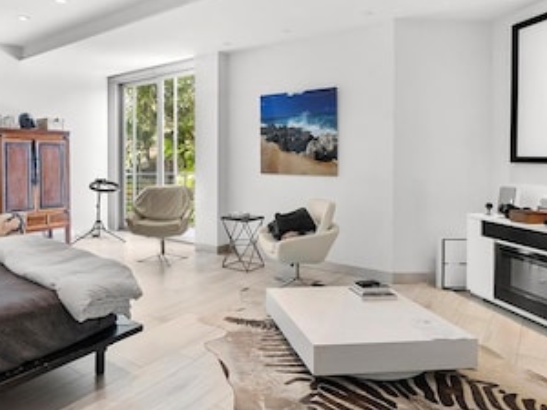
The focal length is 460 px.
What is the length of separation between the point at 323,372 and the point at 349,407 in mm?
221

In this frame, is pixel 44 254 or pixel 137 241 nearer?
pixel 44 254

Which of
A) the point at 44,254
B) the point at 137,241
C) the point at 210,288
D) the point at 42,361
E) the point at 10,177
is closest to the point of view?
the point at 42,361

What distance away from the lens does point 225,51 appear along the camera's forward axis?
231 inches

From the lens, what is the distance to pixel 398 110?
4.85m

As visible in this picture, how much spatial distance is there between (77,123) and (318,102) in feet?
12.4

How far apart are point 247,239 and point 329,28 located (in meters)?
2.73

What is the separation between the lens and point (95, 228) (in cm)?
689

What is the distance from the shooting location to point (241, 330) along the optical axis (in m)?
3.44

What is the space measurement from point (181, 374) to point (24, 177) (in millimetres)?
4089

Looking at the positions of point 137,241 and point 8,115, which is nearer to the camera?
point 8,115

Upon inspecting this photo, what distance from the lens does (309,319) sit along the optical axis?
3067mm

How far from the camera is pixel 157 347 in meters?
3.07

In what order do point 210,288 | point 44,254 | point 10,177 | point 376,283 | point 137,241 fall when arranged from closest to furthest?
point 44,254 → point 376,283 → point 210,288 → point 10,177 → point 137,241

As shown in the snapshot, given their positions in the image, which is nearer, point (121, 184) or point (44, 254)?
point (44, 254)

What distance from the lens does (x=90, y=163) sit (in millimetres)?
6980

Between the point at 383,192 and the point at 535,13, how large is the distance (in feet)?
6.58

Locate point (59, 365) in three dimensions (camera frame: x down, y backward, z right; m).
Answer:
(0.80, -2.22, -1.09)

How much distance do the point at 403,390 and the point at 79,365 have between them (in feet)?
6.13

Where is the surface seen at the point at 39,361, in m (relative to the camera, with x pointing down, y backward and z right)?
(0.77, -2.15, -1.16)

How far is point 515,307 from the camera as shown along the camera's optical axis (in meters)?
4.08

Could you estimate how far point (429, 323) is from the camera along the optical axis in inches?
121

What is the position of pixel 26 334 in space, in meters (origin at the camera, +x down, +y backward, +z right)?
(0.61, -2.06, -1.18)
